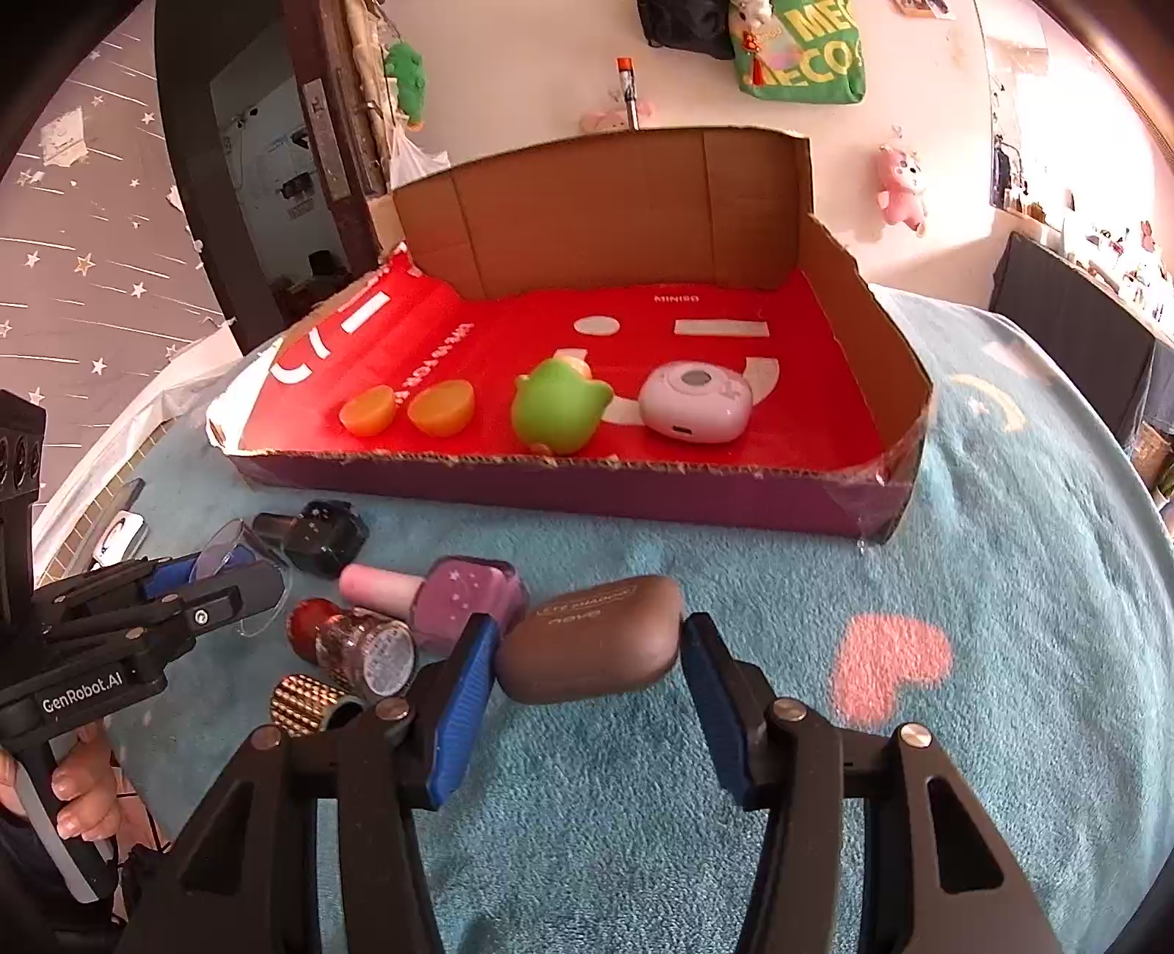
1. When handing tools across in bottom-to-top image order, which of the nail polish bottles near 434,595 or the green toy near 558,415 passes over first?
The nail polish bottles.
2. Reading the image from its top edge downward, does the nail polish bottles near 434,595 come before the pale round gadget near 694,404?
No.
3. Viewing this photo the right way up, on which side of the pale round gadget near 694,404 does the nail polish bottles near 434,595 appear: right or left?
Left.
